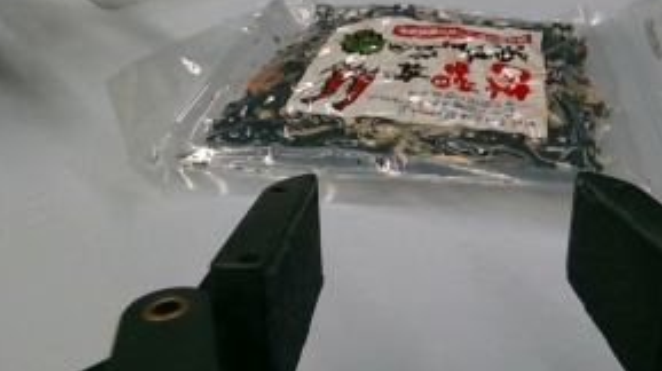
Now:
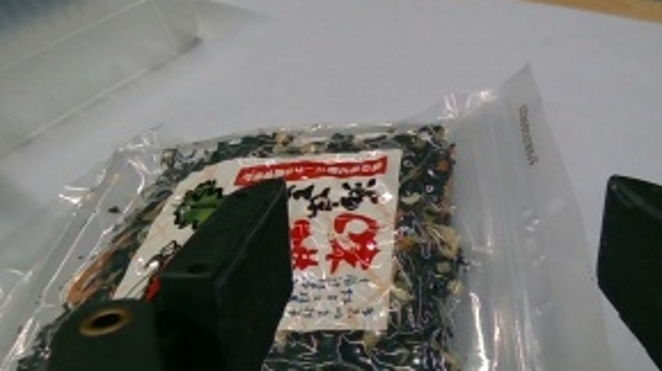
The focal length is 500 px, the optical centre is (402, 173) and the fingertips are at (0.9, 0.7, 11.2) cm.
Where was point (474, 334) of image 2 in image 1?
[621, 150]
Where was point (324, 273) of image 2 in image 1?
[485, 97]
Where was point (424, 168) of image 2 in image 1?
[564, 47]
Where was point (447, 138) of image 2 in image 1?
[578, 34]
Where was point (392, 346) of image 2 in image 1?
[552, 148]
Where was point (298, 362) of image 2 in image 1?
[475, 146]
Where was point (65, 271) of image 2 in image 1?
[242, 71]
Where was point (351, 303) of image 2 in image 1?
[514, 117]
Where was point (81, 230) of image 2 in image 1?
[251, 47]
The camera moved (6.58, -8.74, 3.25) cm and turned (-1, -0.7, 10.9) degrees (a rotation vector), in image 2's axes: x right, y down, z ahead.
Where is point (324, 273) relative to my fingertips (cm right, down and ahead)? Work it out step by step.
Match in image 1: (485, 97)
Lens distortion: small
With the camera's turn undone = (485, 97) rotated by (1, 0.7, -10.9) degrees = (475, 73)
Disparity in y = 73 - 273 = -200 px
Pixels from centre = 73 - 173 = -100 px
Depth = (focal length * move down - pixels from centre * move ahead) / disparity = (500 * (-8.74) - (-100) * 3.25) / (-200) = (-4370 - (-325)) / (-200) = -4045 / (-200) = 20.2 cm
Right of the camera = (x - centre x) * depth / focal length = (324 - 402) * 20.2 / 500 = -3.2 cm
Down from the camera = (y - centre y) * depth / focal length = (273 - 173) * 20.2 / 500 = 4.0 cm
From the fingertips = (right, down, depth) - fingertips = (-3.2, 4.0, 20.2) - (0.9, 0.7, 11.2) = (-4.1, 3.3, 9.0) cm
Would closing now pinch that exact spot? no
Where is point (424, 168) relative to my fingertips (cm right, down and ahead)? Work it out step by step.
Match in image 1: (564, 47)
Lens distortion: small
With the camera's turn undone = (564, 47) rotated by (1, 0.7, -10.9) degrees = (544, 8)
Disparity in y = 8 - 168 = -160 px
Pixels from centre = 8 - 173 = -165 px
Depth = (focal length * move down - pixels from centre * move ahead) / disparity = (500 * (-8.74) - (-165) * 3.25) / (-160) = (-4370 - (-536.25)) / (-160) = -3833.75 / (-160) = 24.0 cm
Right of the camera = (x - centre x) * depth / focal length = (424 - 402) * 24.0 / 500 = 1.1 cm
Down from the camera = (y - centre y) * depth / focal length = (168 - 173) * 24.0 / 500 = -0.2 cm
From the fingertips = (right, down, depth) - fingertips = (1.1, -0.2, 24.0) - (0.9, 0.7, 11.2) = (0.2, -0.9, 12.8) cm
Would closing now pinch that exact spot? no
